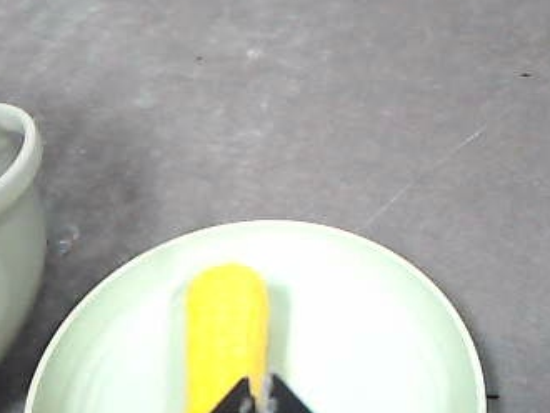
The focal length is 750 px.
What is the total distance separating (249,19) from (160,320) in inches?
11.49

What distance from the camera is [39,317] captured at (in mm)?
397

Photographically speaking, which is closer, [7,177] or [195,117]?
[7,177]

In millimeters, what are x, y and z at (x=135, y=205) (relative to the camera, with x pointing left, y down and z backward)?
(84, 0, -452)

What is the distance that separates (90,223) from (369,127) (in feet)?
0.602

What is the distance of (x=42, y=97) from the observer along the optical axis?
542 mm

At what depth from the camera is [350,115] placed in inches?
19.36

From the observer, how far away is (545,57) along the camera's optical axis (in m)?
0.513

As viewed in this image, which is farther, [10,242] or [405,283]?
[405,283]

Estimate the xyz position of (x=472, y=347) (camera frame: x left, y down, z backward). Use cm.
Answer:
(-8.6, 6.2, -32.7)

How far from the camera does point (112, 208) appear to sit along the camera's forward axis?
0.452 metres

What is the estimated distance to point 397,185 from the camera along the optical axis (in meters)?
0.442

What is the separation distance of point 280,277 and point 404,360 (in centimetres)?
7.9

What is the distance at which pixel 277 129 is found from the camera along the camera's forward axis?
1.606ft

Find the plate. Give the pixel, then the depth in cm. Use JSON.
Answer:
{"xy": [397, 353], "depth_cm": 35.2}

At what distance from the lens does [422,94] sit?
1.638ft

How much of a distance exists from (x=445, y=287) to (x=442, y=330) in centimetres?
4.7

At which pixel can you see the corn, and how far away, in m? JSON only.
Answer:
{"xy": [224, 337], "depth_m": 0.328}

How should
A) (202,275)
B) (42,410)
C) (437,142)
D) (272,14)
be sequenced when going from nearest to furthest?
(42,410)
(202,275)
(437,142)
(272,14)
